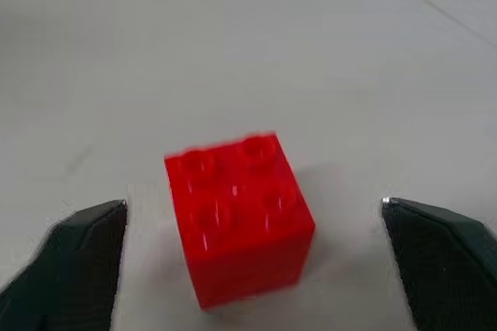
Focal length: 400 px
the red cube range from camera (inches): 4
